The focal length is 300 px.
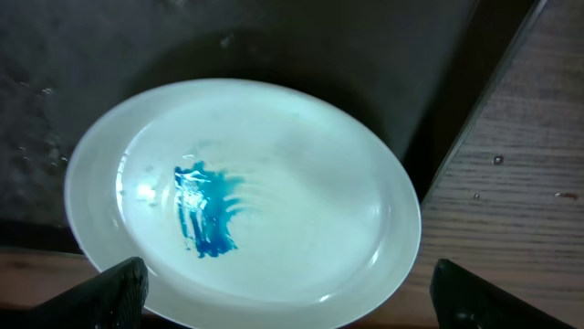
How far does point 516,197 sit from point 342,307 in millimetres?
122

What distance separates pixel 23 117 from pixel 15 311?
11.36 inches

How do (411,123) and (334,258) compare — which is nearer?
(411,123)

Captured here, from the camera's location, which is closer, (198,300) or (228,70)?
(228,70)

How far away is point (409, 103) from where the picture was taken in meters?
0.134

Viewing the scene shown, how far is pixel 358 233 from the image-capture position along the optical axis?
168mm

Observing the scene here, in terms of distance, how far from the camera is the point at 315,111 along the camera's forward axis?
12.5cm

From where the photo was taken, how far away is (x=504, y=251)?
0.637 ft

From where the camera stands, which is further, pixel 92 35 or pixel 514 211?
pixel 514 211

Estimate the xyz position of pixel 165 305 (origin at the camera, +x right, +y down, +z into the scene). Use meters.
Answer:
(-0.082, 0.095, 0.196)

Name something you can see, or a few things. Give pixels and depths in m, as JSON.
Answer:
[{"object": "plate", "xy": [246, 201], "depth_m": 0.164}]

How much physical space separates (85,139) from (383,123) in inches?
5.33

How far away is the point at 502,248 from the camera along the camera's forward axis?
192 millimetres

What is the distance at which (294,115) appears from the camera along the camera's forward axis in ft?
0.430

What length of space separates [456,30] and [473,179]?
83 millimetres

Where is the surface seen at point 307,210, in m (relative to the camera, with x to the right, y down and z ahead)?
(0.010, 0.026, 0.165)

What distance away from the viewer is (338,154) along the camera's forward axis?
14.2 cm

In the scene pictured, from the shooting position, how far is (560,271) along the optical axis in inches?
7.97
